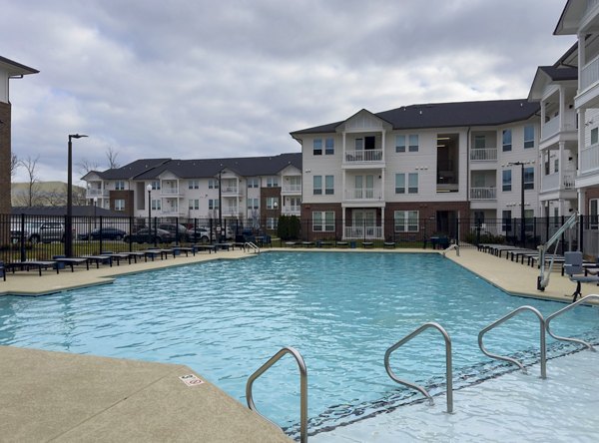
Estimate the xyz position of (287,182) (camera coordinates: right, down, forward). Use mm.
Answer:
(-1779, -5621, 63438)

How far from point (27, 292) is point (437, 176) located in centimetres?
3873

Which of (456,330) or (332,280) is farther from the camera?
(332,280)

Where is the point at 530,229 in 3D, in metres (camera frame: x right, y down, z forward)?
(17.14, 0.63, 33.00)

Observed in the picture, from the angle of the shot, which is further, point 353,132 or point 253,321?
point 353,132

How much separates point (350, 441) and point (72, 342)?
20.5 feet

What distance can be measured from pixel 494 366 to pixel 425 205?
112 ft

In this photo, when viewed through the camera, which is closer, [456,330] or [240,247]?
[456,330]

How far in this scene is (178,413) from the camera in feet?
14.3

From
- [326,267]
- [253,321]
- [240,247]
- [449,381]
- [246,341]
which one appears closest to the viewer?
[449,381]

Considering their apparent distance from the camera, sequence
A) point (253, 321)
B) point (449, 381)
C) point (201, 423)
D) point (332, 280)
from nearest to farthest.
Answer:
1. point (201, 423)
2. point (449, 381)
3. point (253, 321)
4. point (332, 280)

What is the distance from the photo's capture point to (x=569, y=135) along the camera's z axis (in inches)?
1024

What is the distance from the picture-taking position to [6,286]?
47.0ft

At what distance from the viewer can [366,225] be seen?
41.0m

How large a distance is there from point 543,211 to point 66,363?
3738cm

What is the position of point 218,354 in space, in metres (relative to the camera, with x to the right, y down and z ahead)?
(-1.44, 2.35, 7.85)

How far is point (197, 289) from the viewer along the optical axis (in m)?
15.0

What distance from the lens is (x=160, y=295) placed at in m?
13.9

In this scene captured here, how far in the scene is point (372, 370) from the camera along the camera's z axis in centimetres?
700

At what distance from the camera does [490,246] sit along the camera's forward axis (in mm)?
29391

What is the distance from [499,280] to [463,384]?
32.9 feet

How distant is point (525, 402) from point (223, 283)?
12.2 m

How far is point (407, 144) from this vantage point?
40.4 metres
